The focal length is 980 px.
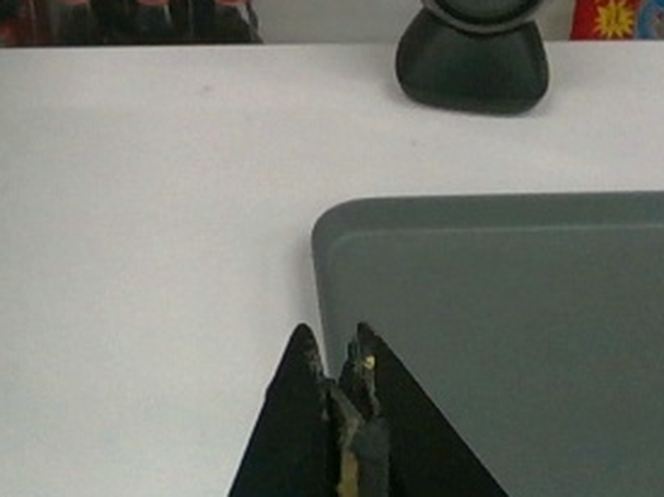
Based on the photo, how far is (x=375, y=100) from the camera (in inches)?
23.92

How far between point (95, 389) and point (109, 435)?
0.086ft

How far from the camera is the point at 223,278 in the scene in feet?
1.54

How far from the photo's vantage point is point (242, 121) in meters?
0.58

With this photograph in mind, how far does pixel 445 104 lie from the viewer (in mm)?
599

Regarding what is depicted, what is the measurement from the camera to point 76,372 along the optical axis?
1.374 feet

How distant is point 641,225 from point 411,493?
461 millimetres

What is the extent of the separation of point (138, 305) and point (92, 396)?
0.06 m

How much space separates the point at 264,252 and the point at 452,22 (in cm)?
19.3

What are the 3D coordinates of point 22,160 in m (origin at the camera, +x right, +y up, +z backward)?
(-0.174, 0.050, -0.534)

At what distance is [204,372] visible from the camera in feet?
1.39

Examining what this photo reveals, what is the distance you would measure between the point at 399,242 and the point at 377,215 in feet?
0.06

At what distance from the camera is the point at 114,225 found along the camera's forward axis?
0.49 m

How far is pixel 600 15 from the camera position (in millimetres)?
1087

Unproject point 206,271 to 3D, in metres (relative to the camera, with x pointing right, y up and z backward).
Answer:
(-0.062, -0.010, -0.473)

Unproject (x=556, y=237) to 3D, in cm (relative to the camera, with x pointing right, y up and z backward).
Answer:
(11.1, 0.7, -50.3)

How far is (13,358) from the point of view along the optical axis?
42.2 centimetres
